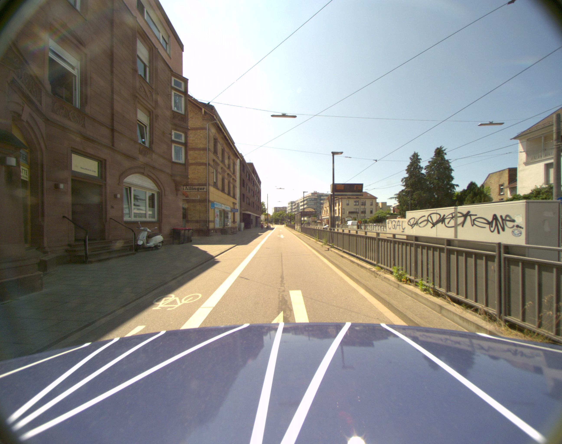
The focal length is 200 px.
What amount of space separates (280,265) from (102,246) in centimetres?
713

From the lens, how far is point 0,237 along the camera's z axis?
144 inches

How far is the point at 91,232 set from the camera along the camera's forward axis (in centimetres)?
806

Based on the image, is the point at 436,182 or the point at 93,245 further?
the point at 436,182

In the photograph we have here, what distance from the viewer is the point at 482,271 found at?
2412mm

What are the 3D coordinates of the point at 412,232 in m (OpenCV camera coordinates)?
(2.48, 0.15, 3.75)

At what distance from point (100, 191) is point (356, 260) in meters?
10.2

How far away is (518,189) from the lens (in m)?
20.5

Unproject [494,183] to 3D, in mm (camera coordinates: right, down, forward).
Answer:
(45965, -8834, 42613)

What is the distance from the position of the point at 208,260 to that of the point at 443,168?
4848 centimetres

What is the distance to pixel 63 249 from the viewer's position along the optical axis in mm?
6497

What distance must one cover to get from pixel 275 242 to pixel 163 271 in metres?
9.83

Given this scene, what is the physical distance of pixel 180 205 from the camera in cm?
1415

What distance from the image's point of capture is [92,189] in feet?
26.4

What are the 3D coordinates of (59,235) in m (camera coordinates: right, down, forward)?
(-7.21, 0.38, 6.40)

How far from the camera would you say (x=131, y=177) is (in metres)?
9.76

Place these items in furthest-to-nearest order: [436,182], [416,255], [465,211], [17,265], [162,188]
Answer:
[436,182], [465,211], [162,188], [17,265], [416,255]

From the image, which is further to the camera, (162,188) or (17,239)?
(162,188)

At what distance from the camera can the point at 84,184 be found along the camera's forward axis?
7.29 meters

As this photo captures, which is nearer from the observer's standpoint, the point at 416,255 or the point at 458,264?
the point at 458,264

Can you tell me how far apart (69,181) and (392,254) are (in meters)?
10.2

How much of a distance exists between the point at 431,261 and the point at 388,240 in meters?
1.26

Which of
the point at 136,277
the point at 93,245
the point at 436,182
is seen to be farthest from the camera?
the point at 436,182
